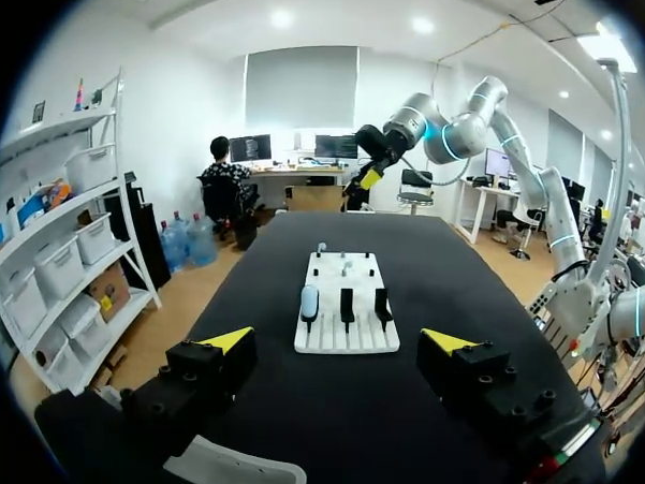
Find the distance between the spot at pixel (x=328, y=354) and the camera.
0.30 metres

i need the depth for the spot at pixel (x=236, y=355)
0.08 metres

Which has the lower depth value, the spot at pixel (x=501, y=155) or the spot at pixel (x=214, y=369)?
the spot at pixel (x=214, y=369)

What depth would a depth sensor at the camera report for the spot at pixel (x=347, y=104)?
2.56 metres

